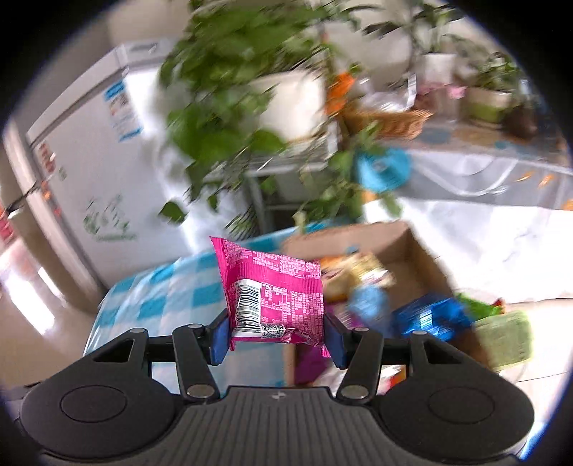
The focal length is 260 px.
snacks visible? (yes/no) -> yes
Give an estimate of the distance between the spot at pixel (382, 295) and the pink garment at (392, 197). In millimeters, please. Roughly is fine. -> no pink garment in view
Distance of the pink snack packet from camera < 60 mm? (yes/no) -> no
